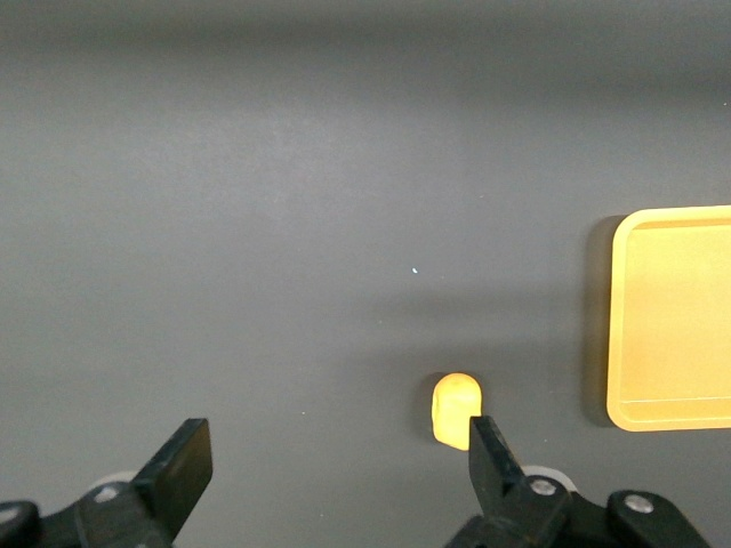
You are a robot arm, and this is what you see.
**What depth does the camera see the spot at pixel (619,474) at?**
Roughly 55.9 cm.

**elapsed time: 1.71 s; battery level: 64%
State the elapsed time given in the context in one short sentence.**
The elapsed time is 1.71 s.

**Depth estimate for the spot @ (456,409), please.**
Close to 49.6 cm.

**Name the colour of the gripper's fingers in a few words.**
Black

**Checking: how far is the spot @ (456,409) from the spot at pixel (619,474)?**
I'd say 25.2 cm.

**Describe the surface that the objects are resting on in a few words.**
A plain, smooth grey surface

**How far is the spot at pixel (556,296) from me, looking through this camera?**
I'd estimate 52.3 cm.

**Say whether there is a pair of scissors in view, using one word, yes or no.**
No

